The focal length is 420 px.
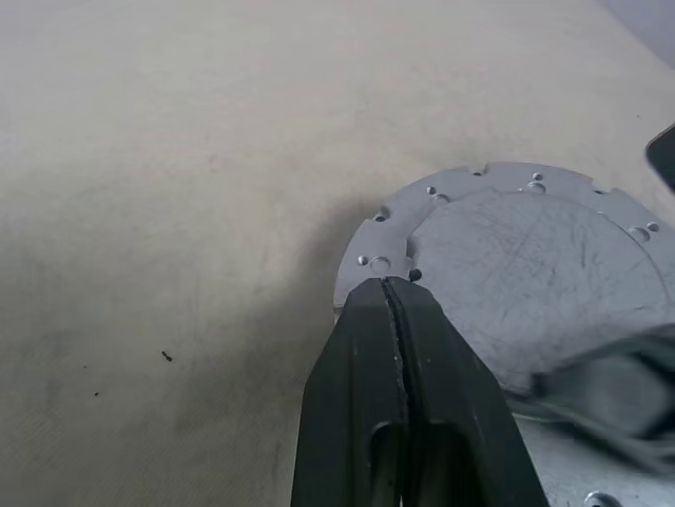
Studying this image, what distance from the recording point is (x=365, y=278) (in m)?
0.107

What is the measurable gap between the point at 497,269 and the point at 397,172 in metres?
0.077

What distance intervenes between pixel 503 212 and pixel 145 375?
10.6cm

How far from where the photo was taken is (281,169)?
15.8 centimetres

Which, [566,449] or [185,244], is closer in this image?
[566,449]

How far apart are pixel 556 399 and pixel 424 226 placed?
0.055 metres

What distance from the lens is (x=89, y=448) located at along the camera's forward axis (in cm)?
9.4

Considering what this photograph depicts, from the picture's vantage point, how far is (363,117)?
0.616 feet

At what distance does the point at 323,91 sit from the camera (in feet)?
0.624

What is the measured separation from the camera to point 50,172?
0.428 feet

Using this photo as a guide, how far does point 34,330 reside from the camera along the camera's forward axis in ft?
0.343

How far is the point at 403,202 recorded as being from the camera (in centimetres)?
12.4

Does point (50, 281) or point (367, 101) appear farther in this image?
point (367, 101)

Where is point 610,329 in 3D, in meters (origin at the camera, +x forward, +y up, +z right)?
(0.099, -0.017, 0.065)

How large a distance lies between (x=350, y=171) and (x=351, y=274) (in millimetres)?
71

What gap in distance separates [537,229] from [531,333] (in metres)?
0.030

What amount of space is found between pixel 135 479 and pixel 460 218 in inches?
4.14

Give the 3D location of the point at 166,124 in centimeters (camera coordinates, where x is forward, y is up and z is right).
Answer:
(15.5, 5.0, -6.6)

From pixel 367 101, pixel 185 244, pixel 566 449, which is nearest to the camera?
pixel 566 449

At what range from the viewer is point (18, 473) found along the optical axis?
88mm

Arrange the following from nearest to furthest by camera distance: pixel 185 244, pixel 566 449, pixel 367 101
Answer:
pixel 566 449 < pixel 185 244 < pixel 367 101

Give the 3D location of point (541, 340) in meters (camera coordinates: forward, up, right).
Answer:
(0.101, -0.020, 0.049)

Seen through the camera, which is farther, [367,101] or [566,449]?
[367,101]
